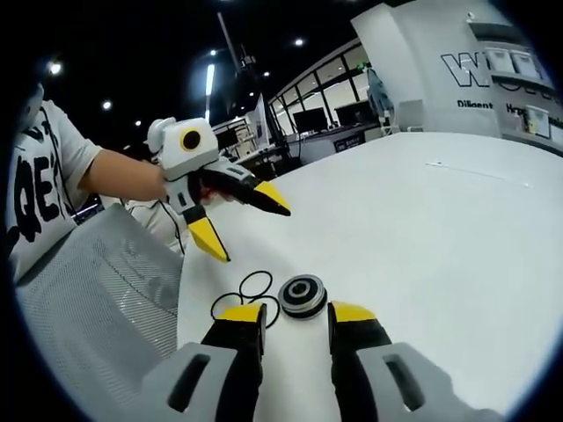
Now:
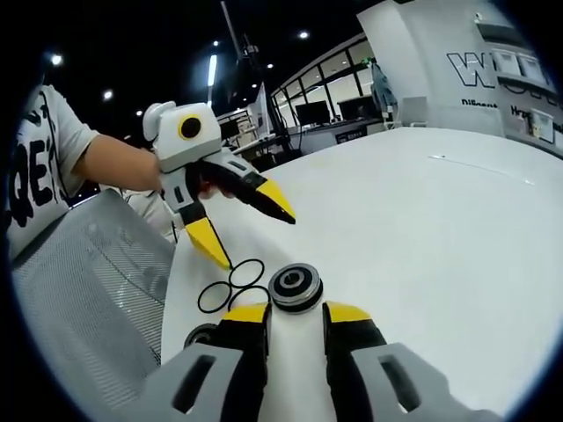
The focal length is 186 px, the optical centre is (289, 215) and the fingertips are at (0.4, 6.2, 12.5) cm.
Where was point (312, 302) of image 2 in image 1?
[317, 309]
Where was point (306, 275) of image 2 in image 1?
[312, 285]
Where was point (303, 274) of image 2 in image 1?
[309, 285]
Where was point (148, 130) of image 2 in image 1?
[152, 143]
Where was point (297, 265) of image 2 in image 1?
[304, 276]
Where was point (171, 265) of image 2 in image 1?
[179, 275]
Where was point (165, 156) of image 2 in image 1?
[169, 166]
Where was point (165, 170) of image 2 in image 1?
[170, 179]
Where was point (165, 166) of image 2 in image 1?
[170, 175]
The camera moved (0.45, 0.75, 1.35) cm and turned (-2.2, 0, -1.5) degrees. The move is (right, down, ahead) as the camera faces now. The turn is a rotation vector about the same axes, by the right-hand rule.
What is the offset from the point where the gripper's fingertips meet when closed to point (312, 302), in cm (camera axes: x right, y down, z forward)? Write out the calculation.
In image 1: (317, 309)
Lens distortion: small
With the camera's turn undone = (317, 309) rotated by (2.2, 0, 1.5) degrees = (314, 301)
Disparity in x = 314 - 312 = 2 px, too small to triangulate
Depth by eye ~ 12.8 cm
Right of the camera ~ 1.7 cm
Down from the camera ~ 6.5 cm
Offset = (right, down, depth) - fingertips = (1.7, 6.5, 12.8) - (0.4, 6.2, 12.5) = (1.3, 0.3, 0.3) cm
Is that point where the fingertips would close? yes
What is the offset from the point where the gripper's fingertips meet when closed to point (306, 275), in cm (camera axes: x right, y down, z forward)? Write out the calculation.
In image 1: (312, 285)
Lens distortion: small
With the camera's turn undone = (312, 285) rotated by (2.2, 0, 1.5) degrees = (310, 278)
Disparity in x = 310 - 306 = 4 px, too small to triangulate
Depth by eye ~ 13.9 cm
Right of the camera ~ 1.3 cm
Down from the camera ~ 4.7 cm
Offset = (right, down, depth) - fingertips = (1.3, 4.7, 13.9) - (0.4, 6.2, 12.5) = (0.9, -1.5, 1.4) cm
Is that point where the fingertips would close? maybe
